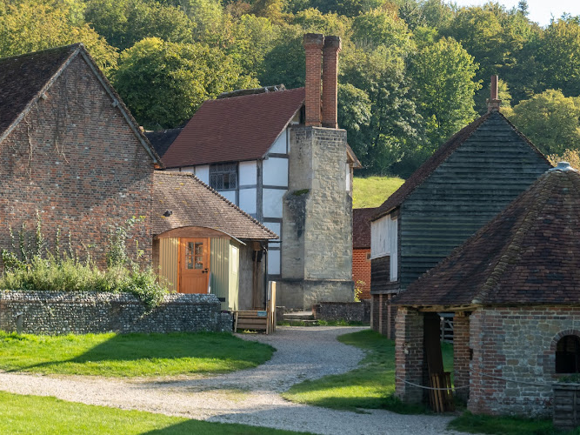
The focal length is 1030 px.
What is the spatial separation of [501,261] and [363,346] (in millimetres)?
12024

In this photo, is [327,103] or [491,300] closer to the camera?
[491,300]

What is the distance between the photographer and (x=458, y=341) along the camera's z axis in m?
21.8

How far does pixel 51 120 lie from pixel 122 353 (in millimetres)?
8358

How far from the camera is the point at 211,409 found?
1921cm

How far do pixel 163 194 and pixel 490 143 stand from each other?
11262 millimetres

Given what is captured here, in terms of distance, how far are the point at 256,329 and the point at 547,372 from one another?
15041 millimetres

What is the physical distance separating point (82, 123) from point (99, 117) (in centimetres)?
60

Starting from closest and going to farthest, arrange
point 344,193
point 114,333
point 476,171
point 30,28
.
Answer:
point 114,333, point 476,171, point 344,193, point 30,28

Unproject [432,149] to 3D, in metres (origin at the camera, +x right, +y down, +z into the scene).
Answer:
(10.98, -5.26, 79.28)

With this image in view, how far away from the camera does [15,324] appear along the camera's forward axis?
25.8 metres

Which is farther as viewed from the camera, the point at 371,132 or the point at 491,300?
the point at 371,132

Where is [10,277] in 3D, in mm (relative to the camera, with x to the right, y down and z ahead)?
(-7220, 1563, 26659)

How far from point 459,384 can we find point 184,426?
7.11 metres

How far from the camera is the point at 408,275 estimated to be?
32.2 m

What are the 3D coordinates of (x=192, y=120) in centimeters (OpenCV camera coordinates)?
(-471, -469, 4982)

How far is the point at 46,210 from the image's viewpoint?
29.7 meters

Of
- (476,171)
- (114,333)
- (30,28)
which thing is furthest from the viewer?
(30,28)

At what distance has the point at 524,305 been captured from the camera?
1915 cm

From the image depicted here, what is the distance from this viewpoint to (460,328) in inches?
850

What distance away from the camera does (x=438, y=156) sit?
3402 centimetres

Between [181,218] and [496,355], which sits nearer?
[496,355]

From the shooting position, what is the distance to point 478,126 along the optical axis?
32.2 metres
